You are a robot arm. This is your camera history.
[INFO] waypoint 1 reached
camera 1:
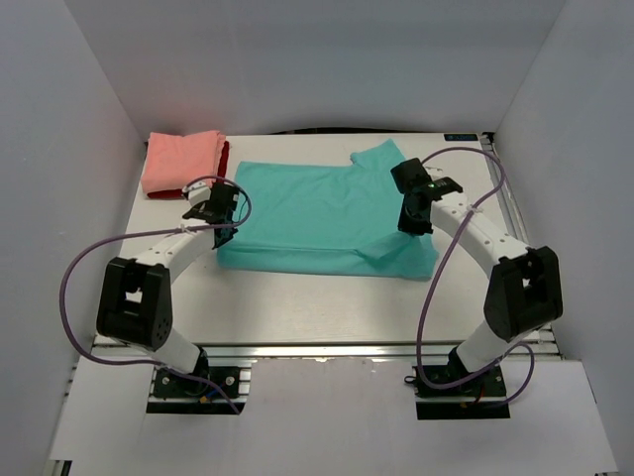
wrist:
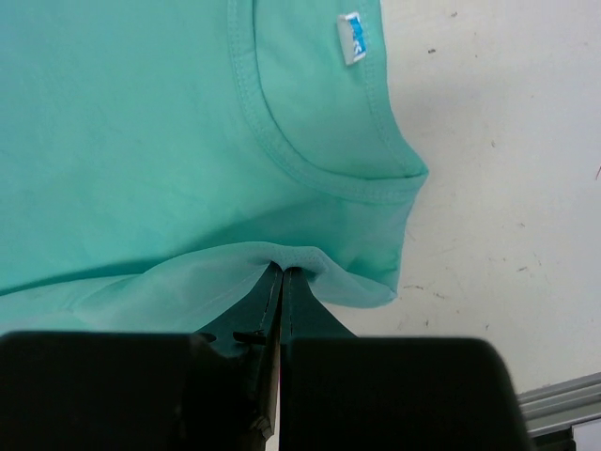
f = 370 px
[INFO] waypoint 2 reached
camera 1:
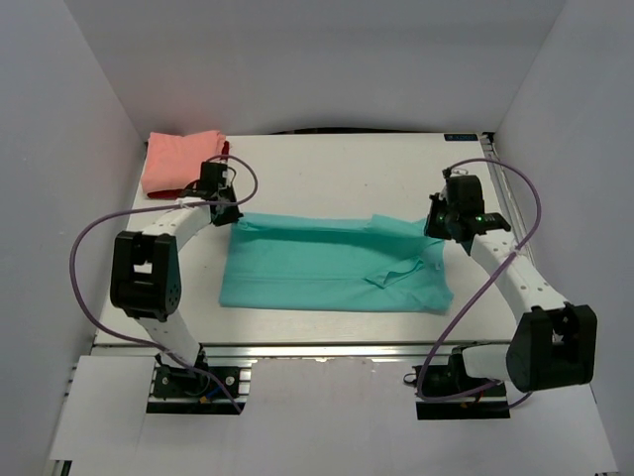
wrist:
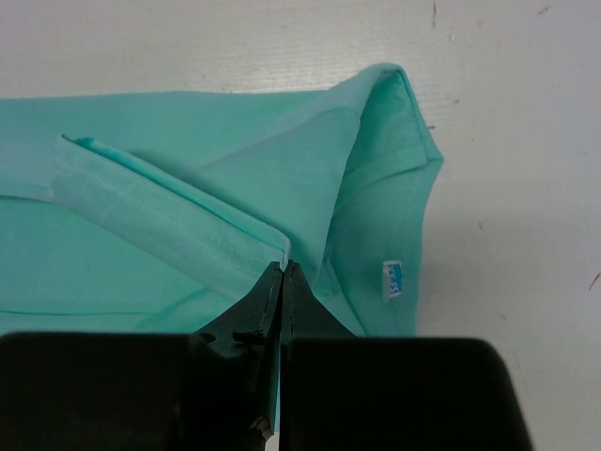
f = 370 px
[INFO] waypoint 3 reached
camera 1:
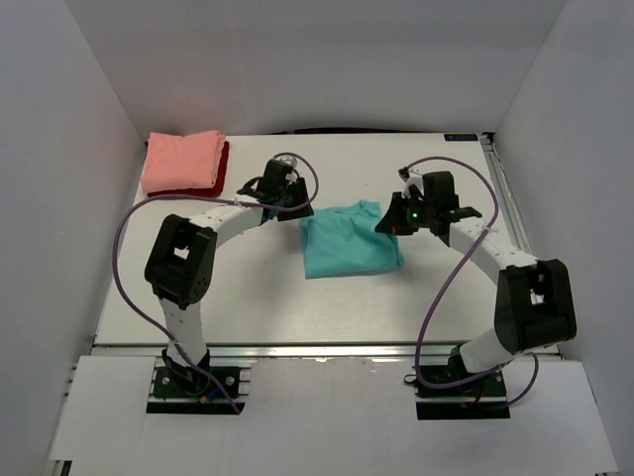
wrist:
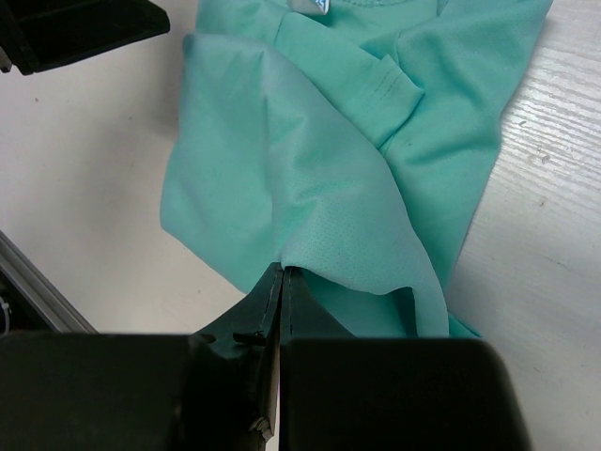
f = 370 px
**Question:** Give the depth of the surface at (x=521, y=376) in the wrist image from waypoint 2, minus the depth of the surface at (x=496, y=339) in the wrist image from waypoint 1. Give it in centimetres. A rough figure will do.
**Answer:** -4

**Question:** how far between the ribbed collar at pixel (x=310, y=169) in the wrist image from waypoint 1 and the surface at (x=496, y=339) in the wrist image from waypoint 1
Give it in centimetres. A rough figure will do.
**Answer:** 21

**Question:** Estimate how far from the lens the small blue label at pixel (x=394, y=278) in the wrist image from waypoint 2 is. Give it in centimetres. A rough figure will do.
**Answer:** 26

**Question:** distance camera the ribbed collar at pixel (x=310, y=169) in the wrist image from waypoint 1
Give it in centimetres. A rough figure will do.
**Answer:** 23

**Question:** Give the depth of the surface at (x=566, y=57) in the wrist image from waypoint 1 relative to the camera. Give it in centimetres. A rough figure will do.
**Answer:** 22

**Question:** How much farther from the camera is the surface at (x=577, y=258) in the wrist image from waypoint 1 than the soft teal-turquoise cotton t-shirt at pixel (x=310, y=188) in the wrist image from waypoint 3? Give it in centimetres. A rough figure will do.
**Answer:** 12

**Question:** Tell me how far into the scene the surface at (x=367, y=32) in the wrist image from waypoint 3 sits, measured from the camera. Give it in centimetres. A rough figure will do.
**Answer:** 22

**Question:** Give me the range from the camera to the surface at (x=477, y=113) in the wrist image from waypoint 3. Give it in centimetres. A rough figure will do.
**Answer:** 18

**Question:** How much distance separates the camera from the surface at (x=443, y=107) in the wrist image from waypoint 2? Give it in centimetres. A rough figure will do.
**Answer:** 24

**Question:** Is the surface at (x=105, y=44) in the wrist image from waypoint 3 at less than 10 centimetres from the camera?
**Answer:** Nope

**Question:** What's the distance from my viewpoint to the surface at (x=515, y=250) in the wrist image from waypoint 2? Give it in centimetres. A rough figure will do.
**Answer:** 25

